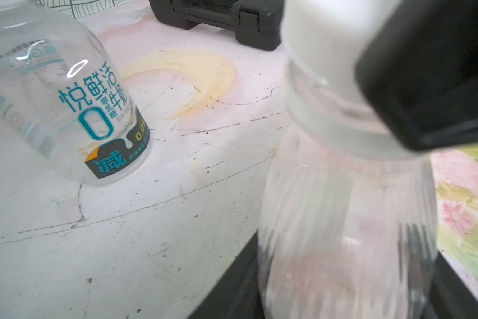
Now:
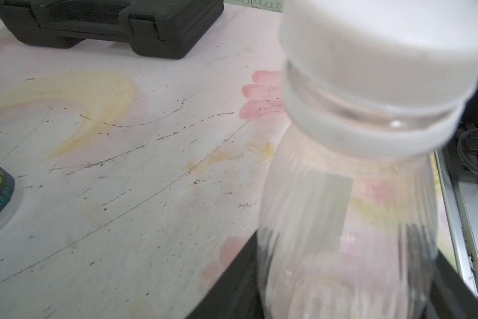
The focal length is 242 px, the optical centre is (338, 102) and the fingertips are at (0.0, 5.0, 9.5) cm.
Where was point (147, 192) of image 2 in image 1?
[240, 166]
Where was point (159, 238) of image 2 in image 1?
[247, 209]
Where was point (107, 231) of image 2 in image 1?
[209, 191]
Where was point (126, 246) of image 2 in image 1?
[222, 209]
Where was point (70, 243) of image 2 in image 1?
[181, 194]
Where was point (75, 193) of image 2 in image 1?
[187, 152]
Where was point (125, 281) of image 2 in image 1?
[220, 239]
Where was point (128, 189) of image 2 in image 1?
[226, 159]
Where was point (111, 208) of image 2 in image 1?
[213, 172]
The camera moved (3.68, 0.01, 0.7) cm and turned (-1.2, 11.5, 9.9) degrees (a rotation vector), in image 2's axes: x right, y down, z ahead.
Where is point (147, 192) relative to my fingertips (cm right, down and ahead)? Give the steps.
Same point in image 1: (240, 166)
Lens distortion: small
Without the rotation = (240, 166) rotated by (1.2, -11.5, -9.9) degrees = (193, 189)
Parallax in x = 193 − 147 = 46 px
Pixels from centre = 193 − 338 = -145 px
Depth = (focal length × move right − pixels from centre × move ahead) / parallax = (242 × 3.68 − (-145) × 0.7) / 46 = (890.56 − (-101.5)) / 46 = 992.06 / 46 = 21.6 cm
Right of the camera ≈ -17.1 cm
Down from the camera ≈ 7.6 cm
From the fingertips = (right, down, depth) − fingertips = (-17.1, 7.6, 21.6) − (0.0, 5.0, 9.5) = (-17.1, 2.6, 12.1) cm
Would the fingertips close on that exact spot? no
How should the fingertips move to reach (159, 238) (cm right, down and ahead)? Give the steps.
Same point in image 1: (247, 209)
Lens distortion: small
Without the rotation = (247, 209) rotated by (1.2, -11.5, -9.9) degrees = (210, 232)
Parallax in x = 210 − 159 = 51 px
Pixels from centre = 210 − 338 = -128 px
Depth = (focal length × move right − pixels from centre × move ahead) / parallax = (242 × 3.68 − (-128) × 0.7) / 51 = (890.56 − (-89.6)) / 51 = 980.16 / 51 = 19.2 cm
Right of the camera ≈ -14.2 cm
Down from the camera ≈ 10.2 cm
From the fingertips = (right, down, depth) − fingertips = (-14.2, 10.2, 19.2) − (0.0, 5.0, 9.5) = (-14.2, 5.2, 9.7) cm
Would the fingertips close on that exact spot? no
